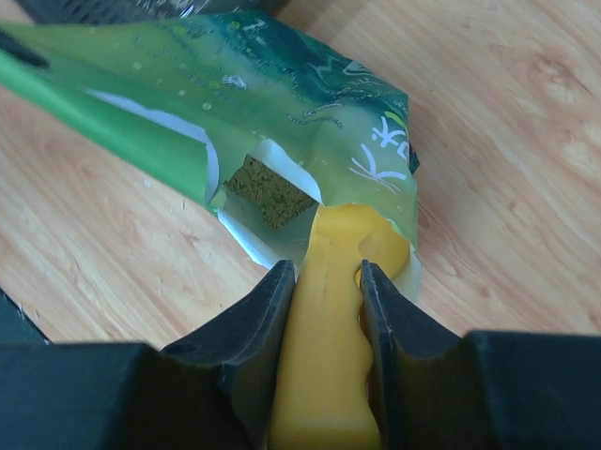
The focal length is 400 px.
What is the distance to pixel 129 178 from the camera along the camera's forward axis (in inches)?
17.19

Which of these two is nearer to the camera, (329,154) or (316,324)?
(316,324)

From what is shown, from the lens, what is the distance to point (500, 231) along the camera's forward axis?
35.9 centimetres

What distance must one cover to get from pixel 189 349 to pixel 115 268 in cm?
41.4

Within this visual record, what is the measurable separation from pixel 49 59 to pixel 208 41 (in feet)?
0.335

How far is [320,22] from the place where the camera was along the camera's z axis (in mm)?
383

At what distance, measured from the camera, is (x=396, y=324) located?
8.6cm

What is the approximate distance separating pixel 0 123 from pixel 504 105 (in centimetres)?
53.1

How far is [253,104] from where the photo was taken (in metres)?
0.205

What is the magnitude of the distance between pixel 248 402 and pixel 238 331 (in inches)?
0.87

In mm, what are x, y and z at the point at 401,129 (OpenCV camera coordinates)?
(59, -56, 233)

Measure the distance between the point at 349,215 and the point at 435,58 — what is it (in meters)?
0.262

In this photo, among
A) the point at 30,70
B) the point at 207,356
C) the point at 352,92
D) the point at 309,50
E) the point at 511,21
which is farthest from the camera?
the point at 511,21

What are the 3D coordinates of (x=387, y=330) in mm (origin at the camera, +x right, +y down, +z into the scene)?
(18, 22, 82)

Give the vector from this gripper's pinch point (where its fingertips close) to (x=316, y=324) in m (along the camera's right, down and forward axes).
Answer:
(0.001, 0.009, -0.046)

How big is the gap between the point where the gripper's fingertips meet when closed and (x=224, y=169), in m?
0.048

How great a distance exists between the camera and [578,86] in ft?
1.106

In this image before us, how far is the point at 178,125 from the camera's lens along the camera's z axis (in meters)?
0.131

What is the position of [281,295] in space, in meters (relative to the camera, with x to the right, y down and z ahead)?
(-0.005, 0.019, 0.108)

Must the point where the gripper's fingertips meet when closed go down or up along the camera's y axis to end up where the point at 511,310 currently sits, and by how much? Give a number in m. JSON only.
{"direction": "down", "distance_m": 0.063}

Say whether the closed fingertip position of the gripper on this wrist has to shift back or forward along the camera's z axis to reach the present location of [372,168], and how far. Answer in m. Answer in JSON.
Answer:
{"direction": "forward", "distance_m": 0.057}

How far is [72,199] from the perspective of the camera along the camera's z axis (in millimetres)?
452

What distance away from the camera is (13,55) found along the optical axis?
133 millimetres

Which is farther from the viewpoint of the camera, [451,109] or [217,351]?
[451,109]

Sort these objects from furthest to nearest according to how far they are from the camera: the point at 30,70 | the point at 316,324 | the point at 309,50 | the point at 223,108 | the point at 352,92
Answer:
1. the point at 309,50
2. the point at 352,92
3. the point at 223,108
4. the point at 30,70
5. the point at 316,324

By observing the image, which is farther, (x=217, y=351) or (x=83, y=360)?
(x=217, y=351)

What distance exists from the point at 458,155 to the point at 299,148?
23.5cm
